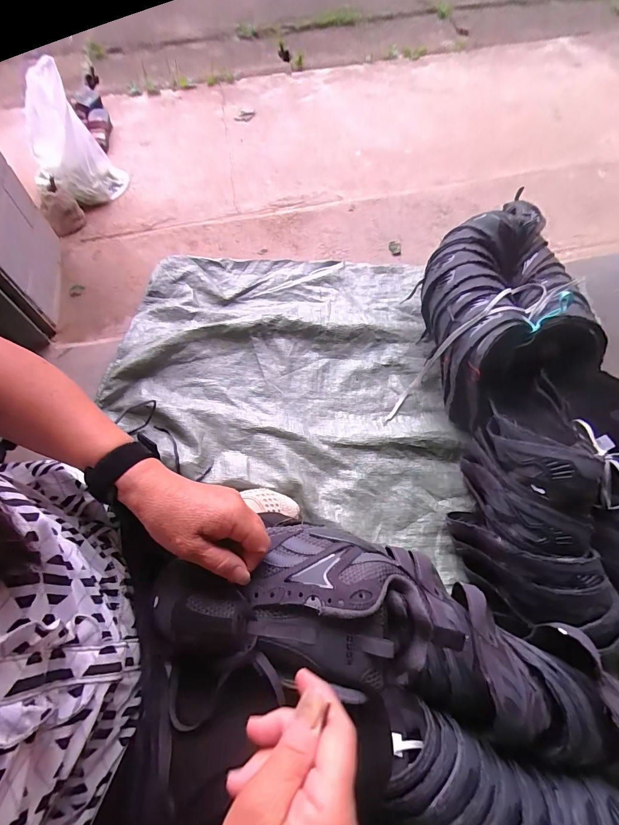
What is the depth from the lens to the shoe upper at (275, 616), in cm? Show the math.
Edges: (155, 584), (431, 628)
Real size parallel to the image plane ≈ 24.3 cm
Apparent size = √((431 − 155)² + (628 − 584)²) = 279 px
Focal length ≈ 370 px
Distance from the camera = focal length × real size ÷ apparent size = 370 × 24.3 ÷ 279 = 32.2 cm
